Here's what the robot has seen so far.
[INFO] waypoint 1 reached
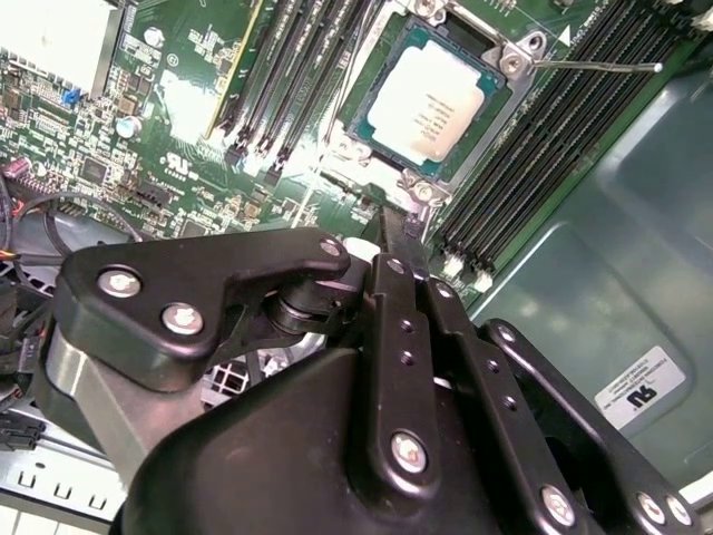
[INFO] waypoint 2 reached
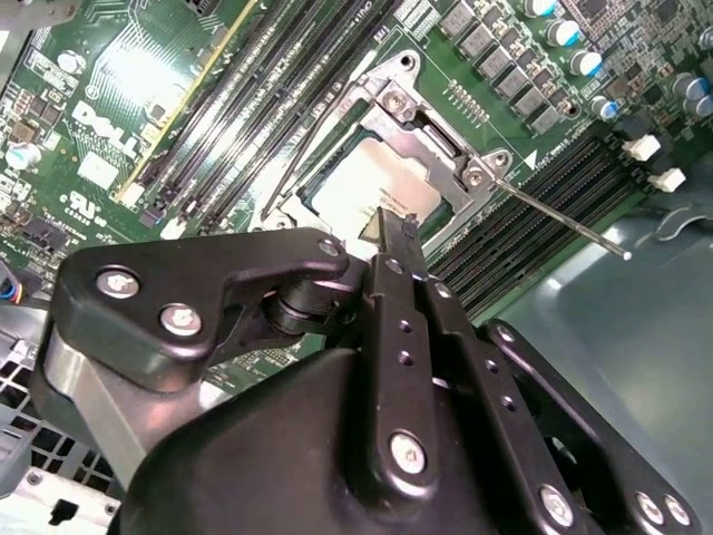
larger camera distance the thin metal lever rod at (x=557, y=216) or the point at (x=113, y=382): thin metal lever rod at (x=557, y=216)
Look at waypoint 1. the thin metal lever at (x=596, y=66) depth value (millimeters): 152
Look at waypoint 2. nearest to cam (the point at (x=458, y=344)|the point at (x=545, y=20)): point at (x=458, y=344)
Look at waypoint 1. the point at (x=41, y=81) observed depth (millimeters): 207
